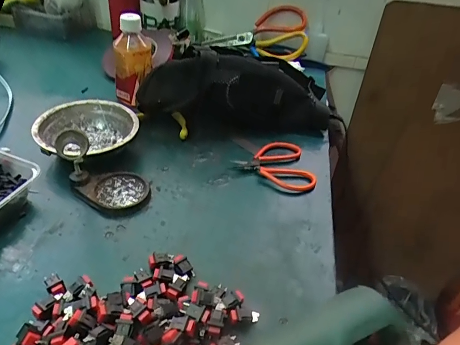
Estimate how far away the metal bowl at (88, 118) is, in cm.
50.0
